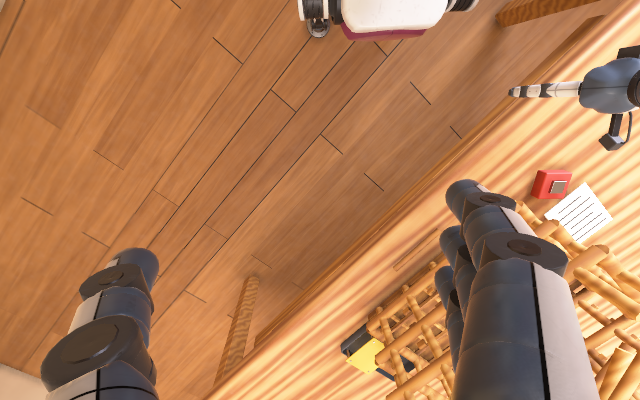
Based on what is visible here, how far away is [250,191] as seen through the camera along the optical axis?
4.690ft

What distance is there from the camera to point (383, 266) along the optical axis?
777mm

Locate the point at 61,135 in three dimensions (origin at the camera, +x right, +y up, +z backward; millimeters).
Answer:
(-1177, 294, -1275)

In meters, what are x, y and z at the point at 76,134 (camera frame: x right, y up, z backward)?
(-1.111, 0.299, -1.277)

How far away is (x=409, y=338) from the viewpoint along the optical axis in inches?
26.13

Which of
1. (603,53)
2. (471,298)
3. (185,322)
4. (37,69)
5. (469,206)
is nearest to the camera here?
(471,298)

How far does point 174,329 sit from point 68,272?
66.2cm

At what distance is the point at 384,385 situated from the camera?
96.8 centimetres

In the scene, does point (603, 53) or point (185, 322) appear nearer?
point (603, 53)

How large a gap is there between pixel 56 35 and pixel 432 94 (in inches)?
63.17

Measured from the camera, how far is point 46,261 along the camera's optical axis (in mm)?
1514

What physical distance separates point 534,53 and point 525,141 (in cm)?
92.4

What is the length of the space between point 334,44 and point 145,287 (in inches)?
51.22

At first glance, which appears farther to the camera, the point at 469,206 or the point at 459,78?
the point at 459,78

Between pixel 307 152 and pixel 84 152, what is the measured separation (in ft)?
3.419

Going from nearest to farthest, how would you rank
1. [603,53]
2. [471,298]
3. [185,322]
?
[471,298] → [603,53] → [185,322]

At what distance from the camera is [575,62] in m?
0.606

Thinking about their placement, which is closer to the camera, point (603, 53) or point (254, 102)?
point (603, 53)

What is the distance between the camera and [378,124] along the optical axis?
1338 millimetres

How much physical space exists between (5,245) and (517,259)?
2207 mm

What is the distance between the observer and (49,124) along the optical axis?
1.254 meters

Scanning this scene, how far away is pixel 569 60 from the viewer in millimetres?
616

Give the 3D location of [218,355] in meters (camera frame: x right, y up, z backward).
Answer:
(-0.672, -1.029, -1.852)
